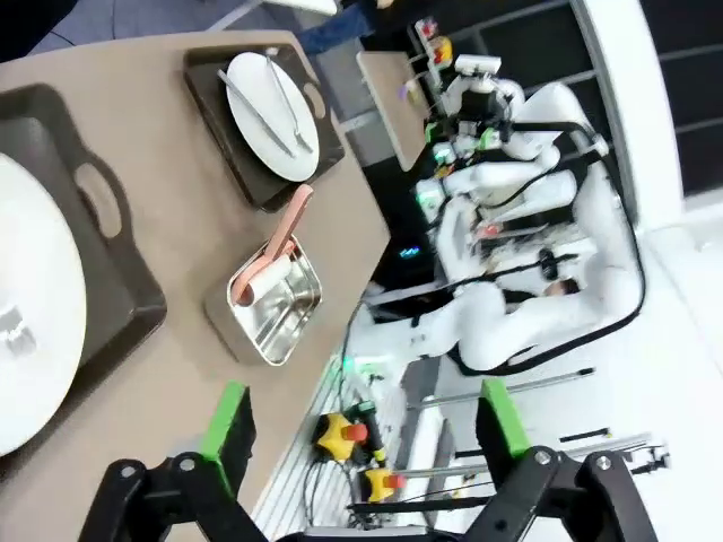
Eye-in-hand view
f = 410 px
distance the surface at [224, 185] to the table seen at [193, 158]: 63 millimetres.
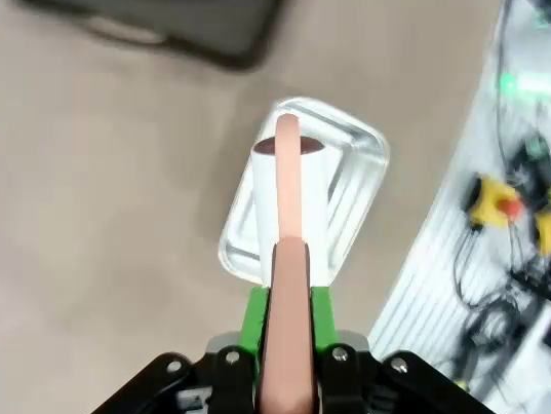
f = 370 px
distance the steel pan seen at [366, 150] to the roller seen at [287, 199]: 235 millimetres.
